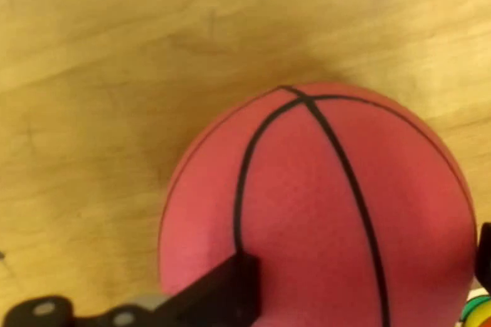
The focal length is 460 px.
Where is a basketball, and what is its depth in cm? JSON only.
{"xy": [318, 185], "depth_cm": 13.6}
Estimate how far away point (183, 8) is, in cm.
19.9
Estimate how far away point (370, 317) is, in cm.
13.8
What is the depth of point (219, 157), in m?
0.147
